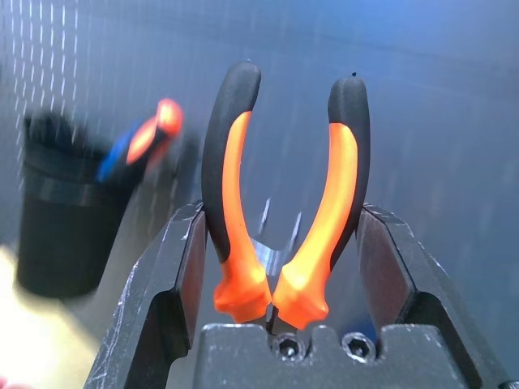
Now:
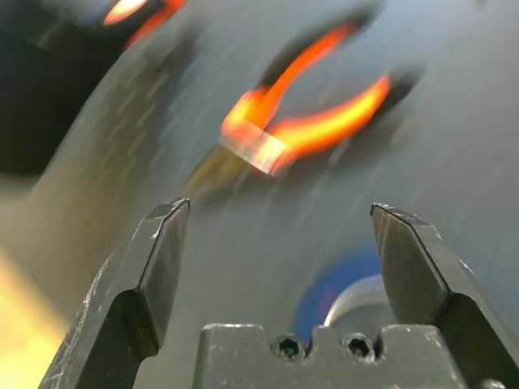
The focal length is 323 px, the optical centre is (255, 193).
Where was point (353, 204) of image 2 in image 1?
[348, 282]
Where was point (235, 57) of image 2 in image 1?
hidden
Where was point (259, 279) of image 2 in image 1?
hidden
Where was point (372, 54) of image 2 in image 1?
hidden
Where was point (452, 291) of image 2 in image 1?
on the gripper
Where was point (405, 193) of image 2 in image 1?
hidden
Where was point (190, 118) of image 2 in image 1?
hidden
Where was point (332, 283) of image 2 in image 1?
hidden
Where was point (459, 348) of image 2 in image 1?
on the gripper
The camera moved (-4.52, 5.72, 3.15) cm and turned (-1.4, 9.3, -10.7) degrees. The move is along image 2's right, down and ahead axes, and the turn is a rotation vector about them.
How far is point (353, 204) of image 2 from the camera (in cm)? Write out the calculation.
Match in image 1: (348, 282)
Lens distortion: small
Corrected for the turn = (348, 282) rotated by (1.4, -9.3, 10.7) degrees = (277, 282)
Parallax in y = 282 - 204 = 78 px
Pixels from centre = 282 - 193 = 89 px
Depth = (focal length * move down - pixels from centre * move ahead) / parallax = (323 * 5.72 - 89 * 3.15) / 78 = (1847.56 - 280.35) / 78 = 1567.21 / 78 = 20.1 cm
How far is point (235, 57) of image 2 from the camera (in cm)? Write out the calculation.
Match in image 1: hidden, so can't triangulate
Estimated depth ≈ 22.9 cm
